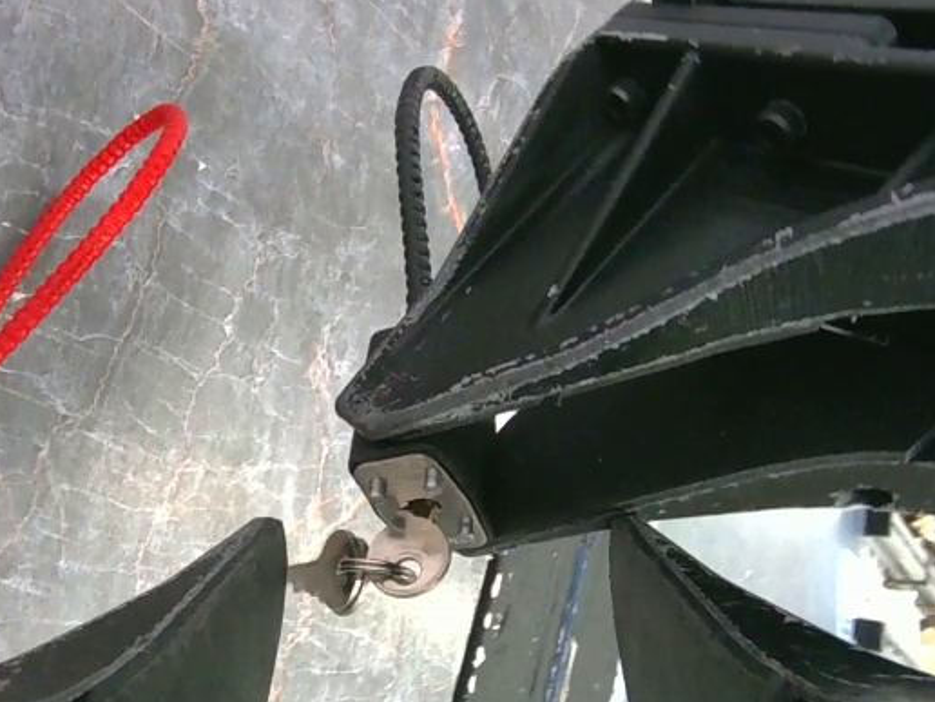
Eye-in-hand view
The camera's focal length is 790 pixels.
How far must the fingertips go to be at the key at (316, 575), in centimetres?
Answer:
2.5
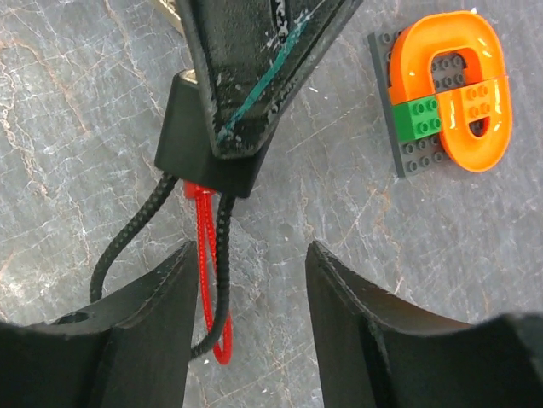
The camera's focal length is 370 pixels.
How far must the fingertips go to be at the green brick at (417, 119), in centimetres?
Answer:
22.3
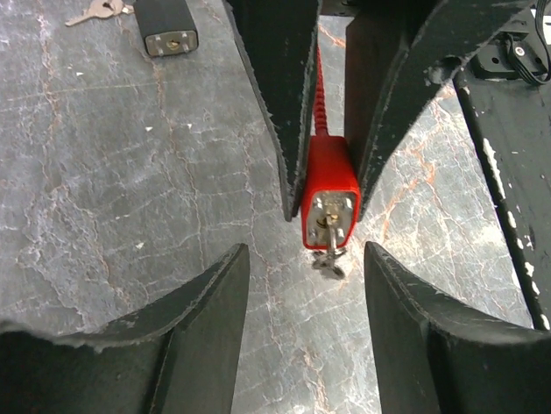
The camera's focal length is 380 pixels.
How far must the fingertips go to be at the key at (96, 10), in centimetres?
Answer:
22.6
